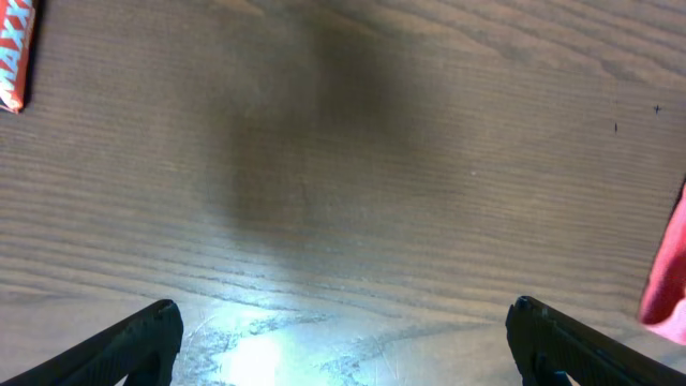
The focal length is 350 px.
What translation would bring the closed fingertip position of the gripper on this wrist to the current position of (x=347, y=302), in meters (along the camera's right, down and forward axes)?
(0.002, 0.034, 0.122)

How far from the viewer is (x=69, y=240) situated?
0.643 ft

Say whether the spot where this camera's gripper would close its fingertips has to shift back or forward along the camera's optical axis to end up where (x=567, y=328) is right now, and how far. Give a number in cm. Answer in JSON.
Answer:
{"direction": "back", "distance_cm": 2.0}

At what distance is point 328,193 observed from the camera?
21.9 cm

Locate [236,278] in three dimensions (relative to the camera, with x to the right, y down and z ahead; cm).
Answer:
(-6.6, 5.1, 20.8)

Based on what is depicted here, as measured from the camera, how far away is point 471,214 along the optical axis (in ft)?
0.759

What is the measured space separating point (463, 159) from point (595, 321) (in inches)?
5.81

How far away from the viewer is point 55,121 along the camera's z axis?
7.78 inches

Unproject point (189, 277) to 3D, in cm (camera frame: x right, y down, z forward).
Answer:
(-9.2, 4.9, 20.4)

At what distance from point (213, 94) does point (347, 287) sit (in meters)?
0.144

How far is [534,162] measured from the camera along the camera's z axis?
24.0 cm

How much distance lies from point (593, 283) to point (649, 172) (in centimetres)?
9.3

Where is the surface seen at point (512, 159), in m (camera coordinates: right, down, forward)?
(0.115, -0.024, 0.238)

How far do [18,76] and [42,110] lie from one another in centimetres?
2.0

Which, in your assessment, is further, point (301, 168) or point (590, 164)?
point (590, 164)

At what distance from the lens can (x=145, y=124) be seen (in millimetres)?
205

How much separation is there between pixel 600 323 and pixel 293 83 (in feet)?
0.874

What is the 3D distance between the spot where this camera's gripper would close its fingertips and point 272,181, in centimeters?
13.3

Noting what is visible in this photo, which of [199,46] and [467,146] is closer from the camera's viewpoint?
[199,46]

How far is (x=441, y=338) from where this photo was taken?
0.224m

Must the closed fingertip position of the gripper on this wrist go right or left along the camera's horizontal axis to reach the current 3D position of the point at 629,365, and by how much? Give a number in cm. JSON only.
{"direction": "right", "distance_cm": 5.2}

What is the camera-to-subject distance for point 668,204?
0.832ft

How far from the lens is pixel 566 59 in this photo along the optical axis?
24.7 cm

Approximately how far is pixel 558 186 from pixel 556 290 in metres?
0.072
